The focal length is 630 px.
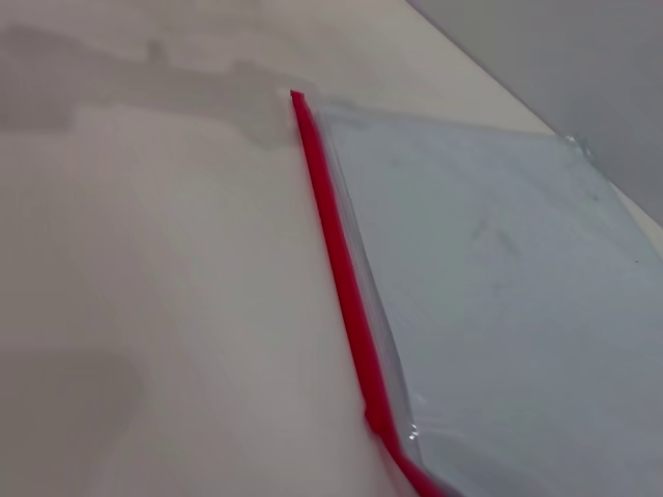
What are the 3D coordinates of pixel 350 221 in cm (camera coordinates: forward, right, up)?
(34.3, 0.7, 1.6)

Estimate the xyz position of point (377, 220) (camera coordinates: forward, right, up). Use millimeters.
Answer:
(349, 22, 17)

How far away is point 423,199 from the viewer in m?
0.376

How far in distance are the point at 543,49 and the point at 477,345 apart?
11.14 inches

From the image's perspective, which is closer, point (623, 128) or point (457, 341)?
point (457, 341)

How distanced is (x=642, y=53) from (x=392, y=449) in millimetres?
335

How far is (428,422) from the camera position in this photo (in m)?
0.275

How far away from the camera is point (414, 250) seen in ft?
1.128

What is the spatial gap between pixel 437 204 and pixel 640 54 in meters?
0.189

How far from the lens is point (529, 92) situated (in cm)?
51.1

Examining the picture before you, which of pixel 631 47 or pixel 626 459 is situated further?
pixel 631 47

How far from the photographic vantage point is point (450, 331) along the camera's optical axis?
0.314m

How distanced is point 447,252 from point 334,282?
80 millimetres

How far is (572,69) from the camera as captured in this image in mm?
476

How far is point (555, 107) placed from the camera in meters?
0.498

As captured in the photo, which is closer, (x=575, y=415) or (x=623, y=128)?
(x=575, y=415)

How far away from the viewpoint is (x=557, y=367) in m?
0.323

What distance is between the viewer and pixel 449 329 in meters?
0.315

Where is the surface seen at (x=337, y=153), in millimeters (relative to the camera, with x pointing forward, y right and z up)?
(377, -1, 58)

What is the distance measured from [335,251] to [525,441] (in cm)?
12.6

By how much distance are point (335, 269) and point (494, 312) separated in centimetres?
9.1
